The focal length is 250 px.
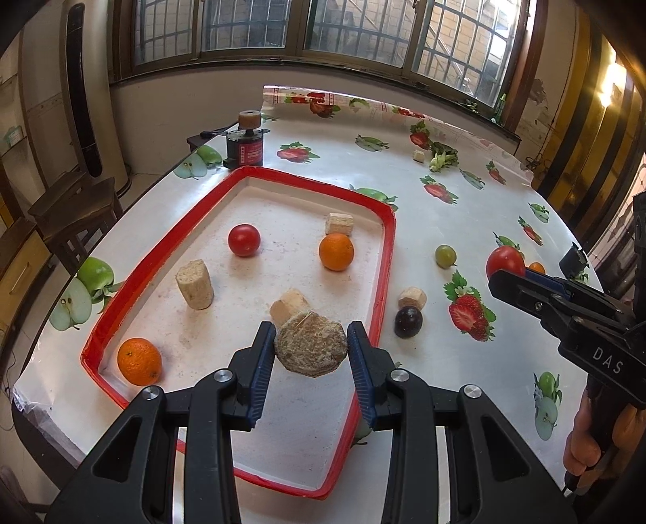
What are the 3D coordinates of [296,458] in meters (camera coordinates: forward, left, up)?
(0.133, 0.009, -0.134)

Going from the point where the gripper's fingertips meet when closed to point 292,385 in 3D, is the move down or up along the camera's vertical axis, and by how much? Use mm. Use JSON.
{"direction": "down", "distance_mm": 55}

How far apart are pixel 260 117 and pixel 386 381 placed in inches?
14.04

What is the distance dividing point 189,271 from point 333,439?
0.168 metres

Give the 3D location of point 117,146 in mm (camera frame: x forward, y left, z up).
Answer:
(1272, 1426, 872)

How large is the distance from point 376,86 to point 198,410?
4.635ft

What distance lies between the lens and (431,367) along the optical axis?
0.190 meters

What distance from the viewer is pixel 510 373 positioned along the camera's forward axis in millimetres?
185

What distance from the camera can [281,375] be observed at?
173 mm

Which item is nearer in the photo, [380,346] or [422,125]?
[380,346]

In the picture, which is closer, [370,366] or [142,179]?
[370,366]

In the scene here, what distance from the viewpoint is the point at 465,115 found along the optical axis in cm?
98.3

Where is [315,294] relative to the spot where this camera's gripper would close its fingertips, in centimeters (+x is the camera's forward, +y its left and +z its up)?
(9.4, -0.5, 0.8)

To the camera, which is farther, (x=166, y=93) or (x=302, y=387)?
(x=166, y=93)

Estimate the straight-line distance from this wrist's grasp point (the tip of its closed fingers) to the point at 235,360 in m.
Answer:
0.051

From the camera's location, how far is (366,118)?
0.541 m

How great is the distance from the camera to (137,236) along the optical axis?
23.1 centimetres

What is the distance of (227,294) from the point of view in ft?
0.696

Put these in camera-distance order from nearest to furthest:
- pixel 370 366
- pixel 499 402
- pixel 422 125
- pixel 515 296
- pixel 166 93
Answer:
1. pixel 370 366
2. pixel 515 296
3. pixel 499 402
4. pixel 422 125
5. pixel 166 93

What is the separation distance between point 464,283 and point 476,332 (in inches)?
2.64

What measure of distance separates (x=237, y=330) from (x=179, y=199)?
0.660ft

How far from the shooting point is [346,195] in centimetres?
29.7

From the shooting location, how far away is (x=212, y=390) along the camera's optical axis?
0.226 feet

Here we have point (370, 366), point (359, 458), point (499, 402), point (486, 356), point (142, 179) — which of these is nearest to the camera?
point (370, 366)

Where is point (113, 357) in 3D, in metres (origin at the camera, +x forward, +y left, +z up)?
(0.151, 0.167, -0.079)

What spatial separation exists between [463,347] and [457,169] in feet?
1.565

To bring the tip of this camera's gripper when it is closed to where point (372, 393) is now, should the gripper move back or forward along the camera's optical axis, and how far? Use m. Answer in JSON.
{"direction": "back", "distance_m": 0.058}
